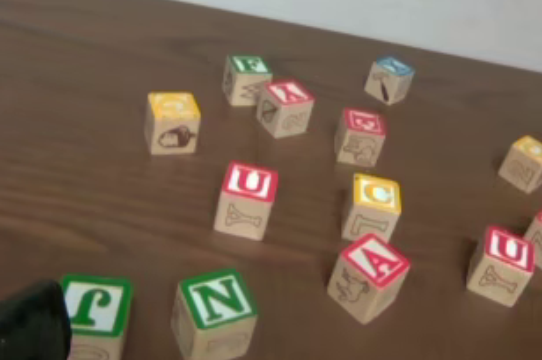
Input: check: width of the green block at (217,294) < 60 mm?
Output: Yes.
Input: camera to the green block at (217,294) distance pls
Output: 260 mm.
